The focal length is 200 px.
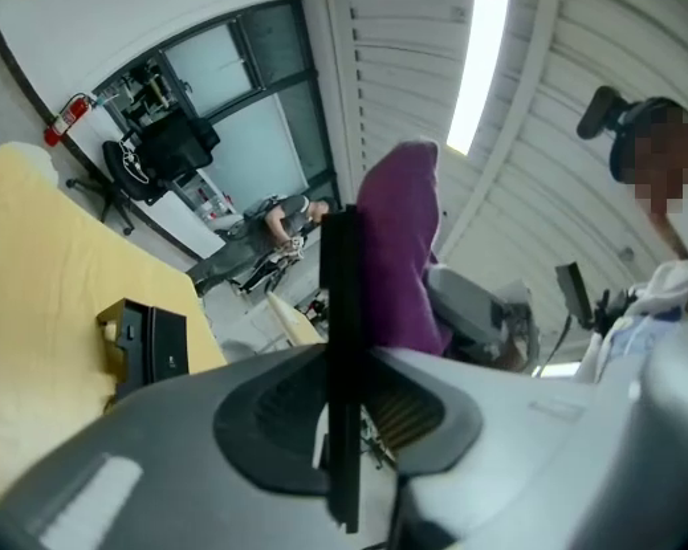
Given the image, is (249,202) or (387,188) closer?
(387,188)

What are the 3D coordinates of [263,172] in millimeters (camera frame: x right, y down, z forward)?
(-1065, -1324, 2287)

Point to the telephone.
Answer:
(154, 343)

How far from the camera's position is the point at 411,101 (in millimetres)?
1439

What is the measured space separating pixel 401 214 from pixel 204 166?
191.0 centimetres

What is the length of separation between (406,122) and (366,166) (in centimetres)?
113.7

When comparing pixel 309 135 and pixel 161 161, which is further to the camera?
pixel 309 135

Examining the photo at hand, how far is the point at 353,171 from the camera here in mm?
2812

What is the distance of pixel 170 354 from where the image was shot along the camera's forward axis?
221 mm

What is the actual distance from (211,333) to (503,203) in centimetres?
222.0

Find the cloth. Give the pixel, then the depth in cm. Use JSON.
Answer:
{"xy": [399, 248], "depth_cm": 9.5}

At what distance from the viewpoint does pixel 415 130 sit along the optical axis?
1668mm

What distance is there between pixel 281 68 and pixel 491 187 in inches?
97.65

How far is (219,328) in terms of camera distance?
1792 mm

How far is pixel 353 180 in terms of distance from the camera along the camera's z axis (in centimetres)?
297.5

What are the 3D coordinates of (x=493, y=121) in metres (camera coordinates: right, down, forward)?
(1.165, -1.123, 1.046)

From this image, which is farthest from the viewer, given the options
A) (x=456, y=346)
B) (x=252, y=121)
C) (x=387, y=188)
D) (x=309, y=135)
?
(x=309, y=135)

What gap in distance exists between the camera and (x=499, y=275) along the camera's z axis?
208.4 cm

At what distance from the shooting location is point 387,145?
6.927 feet
